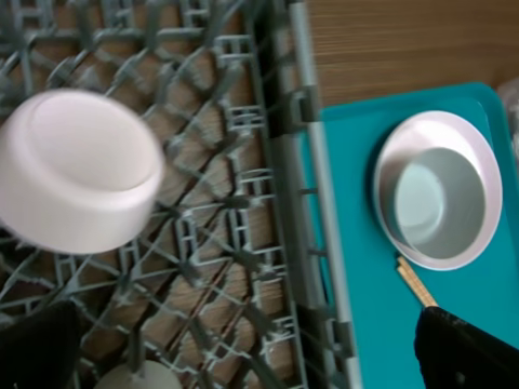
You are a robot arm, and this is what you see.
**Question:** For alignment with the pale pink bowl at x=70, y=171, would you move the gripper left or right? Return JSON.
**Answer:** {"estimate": "left"}

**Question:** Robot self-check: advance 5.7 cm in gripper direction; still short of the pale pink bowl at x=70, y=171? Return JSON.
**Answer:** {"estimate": true}

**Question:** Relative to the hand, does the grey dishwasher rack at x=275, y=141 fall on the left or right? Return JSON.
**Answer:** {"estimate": "right"}

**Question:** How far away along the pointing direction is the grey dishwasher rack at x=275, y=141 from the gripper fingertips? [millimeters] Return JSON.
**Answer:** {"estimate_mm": 250}

